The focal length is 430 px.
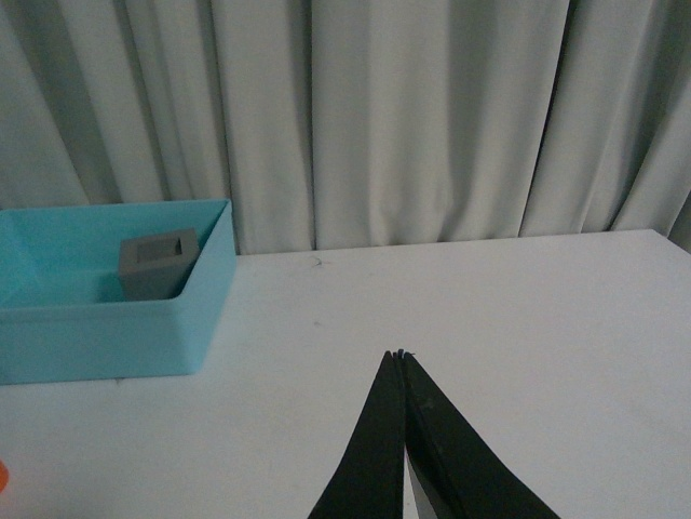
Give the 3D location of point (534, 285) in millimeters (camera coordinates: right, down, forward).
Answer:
(256, 29, 581)

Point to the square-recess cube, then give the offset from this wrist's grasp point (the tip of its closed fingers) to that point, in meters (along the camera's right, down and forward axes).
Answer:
(157, 263), offset (-0.226, -0.024, 0.395)

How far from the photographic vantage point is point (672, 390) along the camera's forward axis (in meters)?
0.425

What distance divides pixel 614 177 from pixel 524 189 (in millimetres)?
157

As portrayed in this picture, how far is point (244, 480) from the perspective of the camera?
1.177 feet

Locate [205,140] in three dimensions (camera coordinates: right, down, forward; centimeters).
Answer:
(-18.3, -16.2, 55.8)

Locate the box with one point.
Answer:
[109,314]

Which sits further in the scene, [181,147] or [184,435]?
[181,147]

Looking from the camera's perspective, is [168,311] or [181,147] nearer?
[168,311]

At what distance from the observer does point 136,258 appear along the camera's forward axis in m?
0.502

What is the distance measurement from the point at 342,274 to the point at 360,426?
0.547 metres

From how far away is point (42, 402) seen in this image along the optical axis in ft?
1.432

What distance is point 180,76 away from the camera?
507 millimetres

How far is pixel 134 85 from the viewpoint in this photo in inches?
20.68

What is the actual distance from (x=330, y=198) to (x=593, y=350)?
385 millimetres

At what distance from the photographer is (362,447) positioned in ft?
0.228

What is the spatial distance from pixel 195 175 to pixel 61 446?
1.148ft

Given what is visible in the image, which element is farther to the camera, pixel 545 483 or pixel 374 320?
pixel 374 320

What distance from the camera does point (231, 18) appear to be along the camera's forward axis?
480mm
